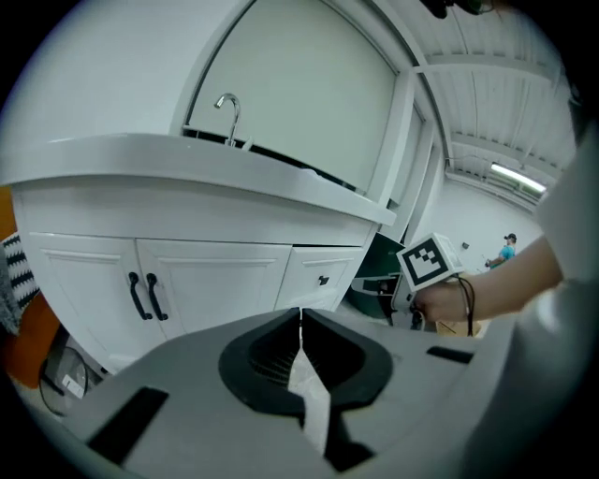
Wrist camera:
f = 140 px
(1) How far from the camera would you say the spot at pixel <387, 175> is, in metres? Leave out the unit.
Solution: 1.234
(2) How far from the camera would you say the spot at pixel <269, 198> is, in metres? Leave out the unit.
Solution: 0.239
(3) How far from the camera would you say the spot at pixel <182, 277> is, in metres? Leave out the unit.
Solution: 0.215
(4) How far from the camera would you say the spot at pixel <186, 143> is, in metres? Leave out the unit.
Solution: 0.116
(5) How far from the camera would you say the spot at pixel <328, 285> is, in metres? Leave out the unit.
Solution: 0.474
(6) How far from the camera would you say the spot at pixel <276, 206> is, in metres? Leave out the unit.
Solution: 0.253
